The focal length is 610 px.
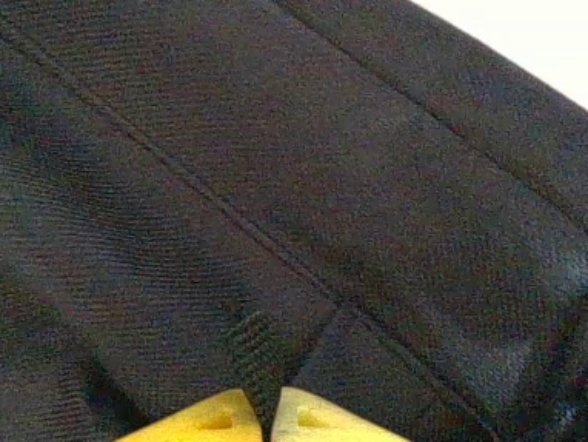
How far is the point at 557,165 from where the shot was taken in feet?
0.39

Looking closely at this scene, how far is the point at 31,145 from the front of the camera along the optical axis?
13.5cm

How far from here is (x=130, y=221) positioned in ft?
0.43

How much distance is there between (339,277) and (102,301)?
51 millimetres

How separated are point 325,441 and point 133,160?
0.08 metres

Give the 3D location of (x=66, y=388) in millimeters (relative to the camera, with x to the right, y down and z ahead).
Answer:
(-48, 36, 127)

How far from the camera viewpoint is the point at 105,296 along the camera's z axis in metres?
0.13

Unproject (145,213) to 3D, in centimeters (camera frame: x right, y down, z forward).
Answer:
(-3.2, -0.2, 13.0)

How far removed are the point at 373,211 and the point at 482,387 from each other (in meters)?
0.04

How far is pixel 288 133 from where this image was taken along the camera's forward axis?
0.413 ft

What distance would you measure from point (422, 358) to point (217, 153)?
0.06m

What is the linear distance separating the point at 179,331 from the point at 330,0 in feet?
0.26

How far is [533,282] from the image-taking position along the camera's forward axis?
0.381ft

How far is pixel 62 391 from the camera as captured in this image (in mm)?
126

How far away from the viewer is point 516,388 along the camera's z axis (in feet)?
0.38

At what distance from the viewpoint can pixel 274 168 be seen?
0.412ft

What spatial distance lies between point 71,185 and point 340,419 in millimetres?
84

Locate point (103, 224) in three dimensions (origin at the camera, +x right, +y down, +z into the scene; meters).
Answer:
(-0.042, 0.001, 0.132)
